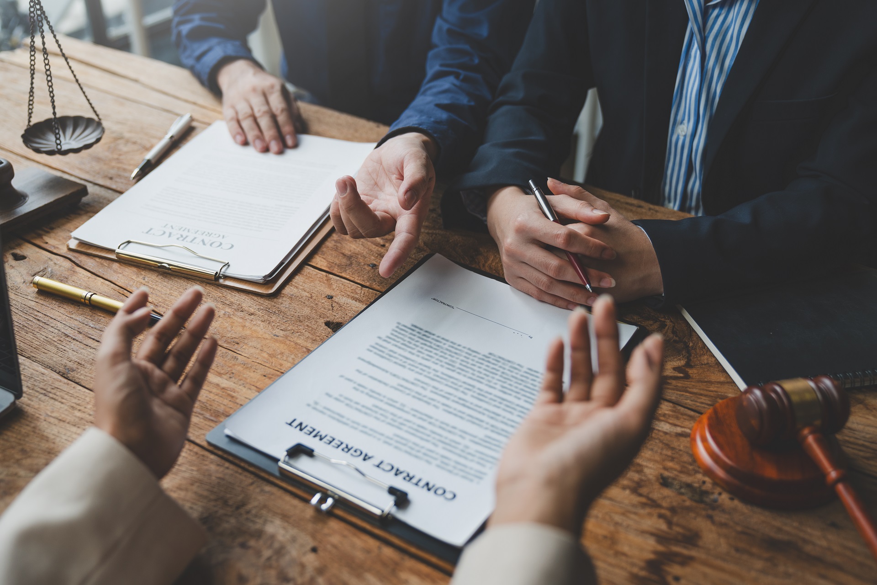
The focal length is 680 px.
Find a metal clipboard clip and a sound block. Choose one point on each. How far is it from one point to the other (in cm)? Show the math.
Metal clipboard clip: pixel (335, 491), depth ≈ 48.0 cm
Sound block: pixel (758, 463), depth ≈ 48.5 cm
Difference in the image plane ≈ 30.3 cm
Depth difference = 48.5 - 48.0 = 0.5 cm
Straight-line distance = sqrt(difference in the image plane^2 + depth difference^2) = sqrt(30.3^2 + 0.5^2) = 30.3 cm
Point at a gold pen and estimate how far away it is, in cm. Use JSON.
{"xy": [82, 295], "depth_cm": 64.9}
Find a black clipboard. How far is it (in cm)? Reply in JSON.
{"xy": [344, 505], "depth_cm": 48.1}
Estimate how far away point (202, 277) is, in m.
0.685
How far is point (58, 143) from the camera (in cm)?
79.9
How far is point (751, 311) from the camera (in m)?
0.642
